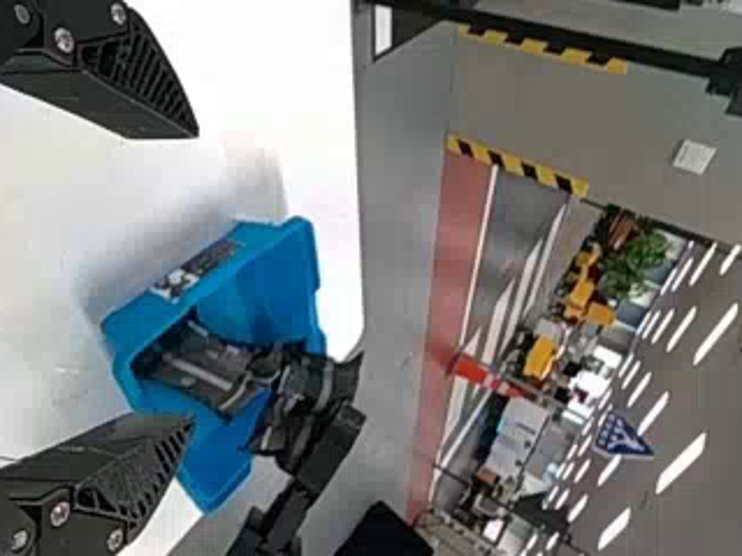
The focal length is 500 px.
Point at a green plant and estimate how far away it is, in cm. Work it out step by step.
Pixel: (641, 255)
Endpoints: (612, 252), (646, 272)
Size in pixels = √((646 − 612)² + (272 − 252)²) = 39 px
Real size ≈ 74.5 cm
Depth = focal length × real size ÷ size in pixels = 500 × 74.5 ÷ 39 = 955.1 cm
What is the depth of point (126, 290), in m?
0.452
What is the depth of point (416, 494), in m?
6.329
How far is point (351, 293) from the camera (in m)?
0.833
